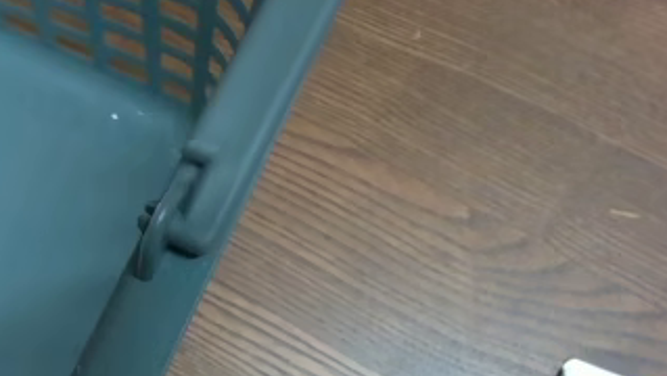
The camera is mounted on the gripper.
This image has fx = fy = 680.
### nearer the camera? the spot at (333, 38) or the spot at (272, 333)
the spot at (272, 333)

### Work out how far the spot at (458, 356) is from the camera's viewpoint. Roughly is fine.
about 419 millimetres

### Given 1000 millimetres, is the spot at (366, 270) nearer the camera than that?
yes

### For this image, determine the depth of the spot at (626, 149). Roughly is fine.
about 488 millimetres

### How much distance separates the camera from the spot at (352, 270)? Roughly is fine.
about 428 millimetres

